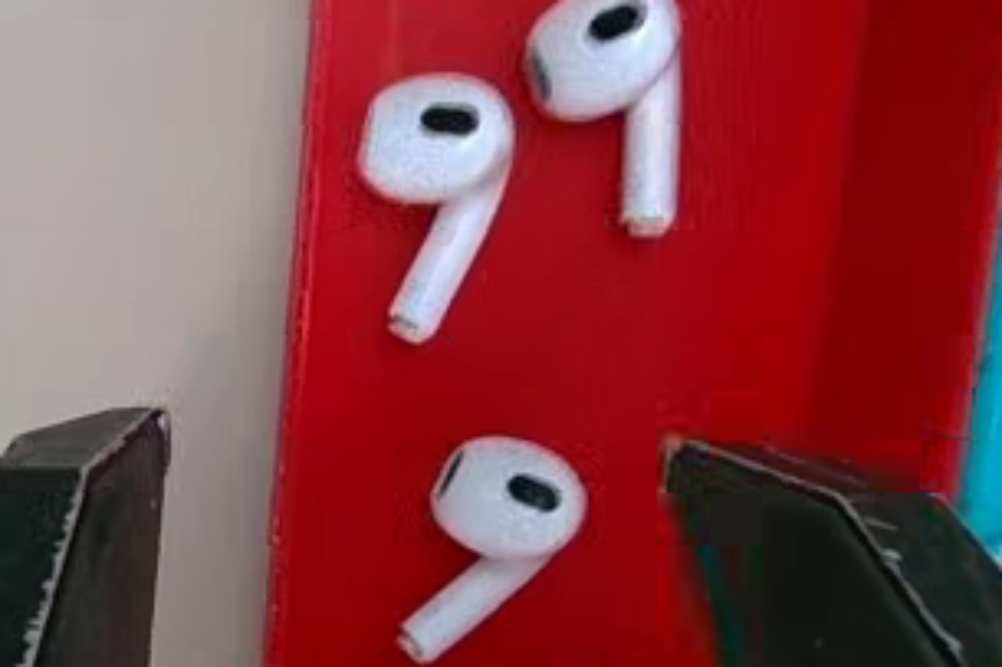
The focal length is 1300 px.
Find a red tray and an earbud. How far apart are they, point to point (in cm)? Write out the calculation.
Red tray: pixel (842, 192), depth ~ 17.4 cm
Earbud: pixel (507, 501), depth ~ 16.3 cm
Difference across the image ~ 6.2 cm
Depth difference = 17.4 - 16.3 = 1.1 cm
Distance = sqrt(difference across the image**2 + depth difference**2) = sqrt(6.2**2 + 1.1**2) = 6.3 cm
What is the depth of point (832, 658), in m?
0.076
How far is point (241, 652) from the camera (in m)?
0.175
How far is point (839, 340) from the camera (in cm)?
17.3
